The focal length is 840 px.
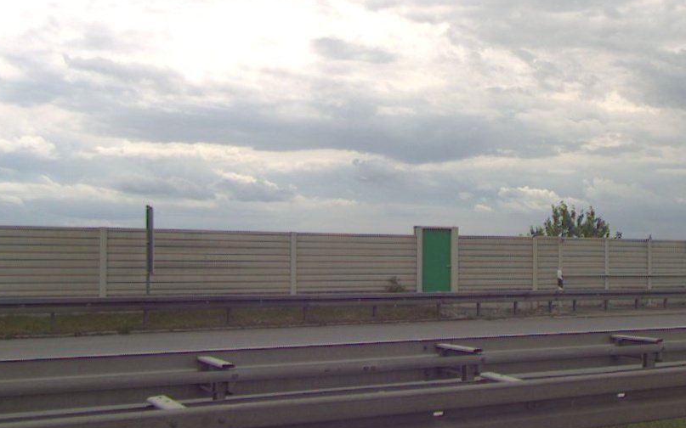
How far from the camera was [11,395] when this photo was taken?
5042mm

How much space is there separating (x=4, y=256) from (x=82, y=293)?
2.28 metres

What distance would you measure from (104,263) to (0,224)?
2470mm

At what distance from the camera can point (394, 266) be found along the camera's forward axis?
23.8m

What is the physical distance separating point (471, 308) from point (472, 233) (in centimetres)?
278

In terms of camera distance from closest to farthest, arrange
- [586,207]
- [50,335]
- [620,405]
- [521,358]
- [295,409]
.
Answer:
[295,409] < [620,405] < [521,358] < [50,335] < [586,207]

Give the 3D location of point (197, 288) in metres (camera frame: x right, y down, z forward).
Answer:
(-3.30, 1.63, 18.95)

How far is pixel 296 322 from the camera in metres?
18.8

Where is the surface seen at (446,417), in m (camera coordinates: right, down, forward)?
(0.53, 1.01, 4.29)

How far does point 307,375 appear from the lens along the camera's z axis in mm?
6060

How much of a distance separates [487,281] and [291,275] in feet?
20.7

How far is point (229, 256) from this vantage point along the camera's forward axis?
2129 centimetres

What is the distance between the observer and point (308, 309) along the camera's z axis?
21.0 meters

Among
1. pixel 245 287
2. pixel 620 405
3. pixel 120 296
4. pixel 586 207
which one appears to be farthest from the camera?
pixel 586 207

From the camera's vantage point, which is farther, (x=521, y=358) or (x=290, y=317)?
(x=290, y=317)

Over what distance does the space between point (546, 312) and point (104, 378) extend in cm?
1862

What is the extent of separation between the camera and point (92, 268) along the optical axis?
1956cm

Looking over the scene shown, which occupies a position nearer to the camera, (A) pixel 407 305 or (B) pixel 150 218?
(B) pixel 150 218

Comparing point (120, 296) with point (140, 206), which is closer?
point (120, 296)

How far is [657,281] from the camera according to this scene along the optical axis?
1035 inches

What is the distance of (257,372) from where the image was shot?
538 cm

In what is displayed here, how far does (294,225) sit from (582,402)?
1772 centimetres

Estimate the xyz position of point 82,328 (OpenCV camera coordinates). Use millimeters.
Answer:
(-5536, 2334, 17649)
